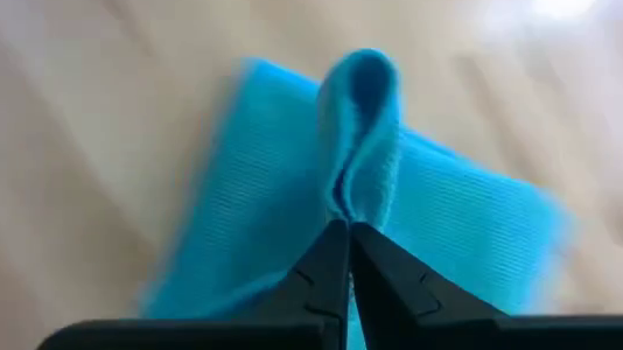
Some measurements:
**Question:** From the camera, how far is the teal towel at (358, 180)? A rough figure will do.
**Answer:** The depth is 12 centimetres.

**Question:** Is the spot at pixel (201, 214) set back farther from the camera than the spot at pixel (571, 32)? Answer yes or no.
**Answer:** no

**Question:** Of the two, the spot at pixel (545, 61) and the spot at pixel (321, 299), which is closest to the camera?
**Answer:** I'd say the spot at pixel (321, 299).

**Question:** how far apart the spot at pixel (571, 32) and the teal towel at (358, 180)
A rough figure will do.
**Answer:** My estimate is 19 centimetres.

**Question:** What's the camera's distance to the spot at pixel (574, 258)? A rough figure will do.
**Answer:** Close to 21 centimetres.

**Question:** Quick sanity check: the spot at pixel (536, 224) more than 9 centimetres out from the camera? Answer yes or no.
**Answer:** yes

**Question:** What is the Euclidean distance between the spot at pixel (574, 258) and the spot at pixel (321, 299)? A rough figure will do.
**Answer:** Close to 21 centimetres.

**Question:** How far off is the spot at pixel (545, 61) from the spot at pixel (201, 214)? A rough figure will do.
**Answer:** ~20 centimetres

